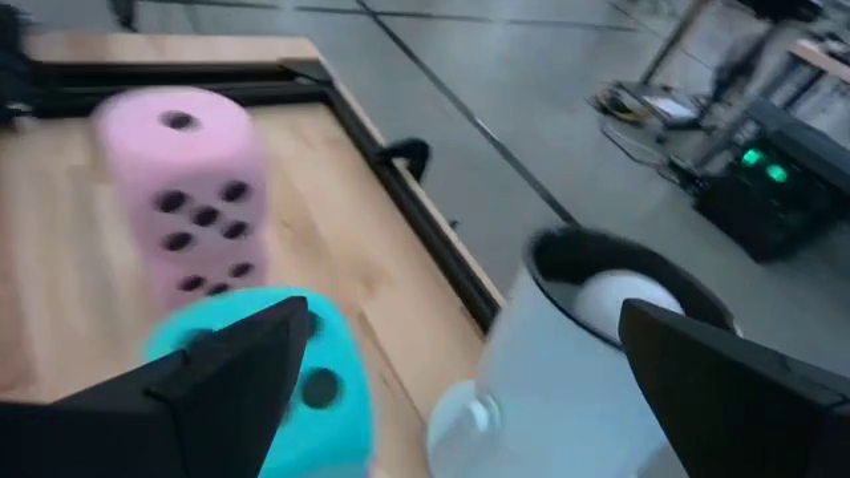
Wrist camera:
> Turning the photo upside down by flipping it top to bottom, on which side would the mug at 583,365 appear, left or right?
right
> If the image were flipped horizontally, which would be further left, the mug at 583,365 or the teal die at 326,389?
the mug
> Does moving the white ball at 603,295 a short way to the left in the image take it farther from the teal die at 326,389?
no
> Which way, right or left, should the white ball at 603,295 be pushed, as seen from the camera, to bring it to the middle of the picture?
left
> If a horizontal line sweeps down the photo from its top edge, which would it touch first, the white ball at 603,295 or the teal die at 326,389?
the white ball
